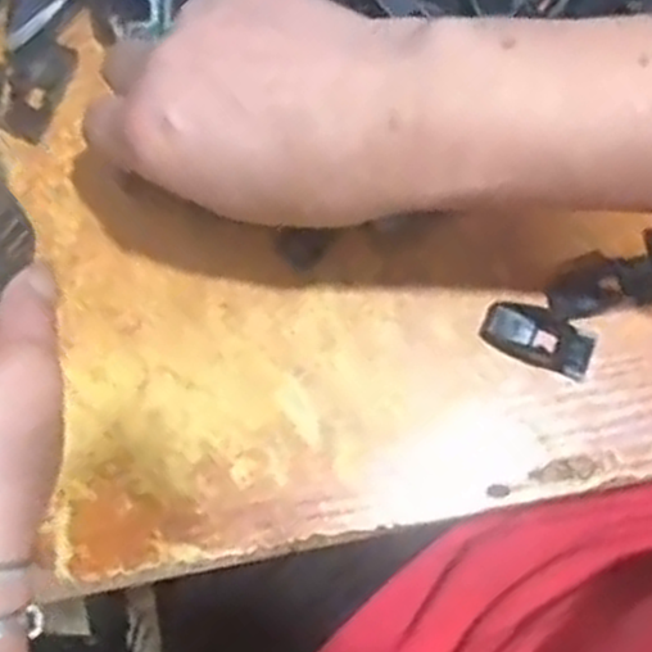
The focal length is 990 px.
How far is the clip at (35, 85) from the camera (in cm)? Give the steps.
Endpoints: (54, 39), (10, 135)
Actual size ≈ 4.3 cm
Apparent size = √((54 - 10)² + (135 - 39)²) = 106 px
Distance = focal length × actual size / apparent size = 990 × 4.3 / 106 = 40.2 cm
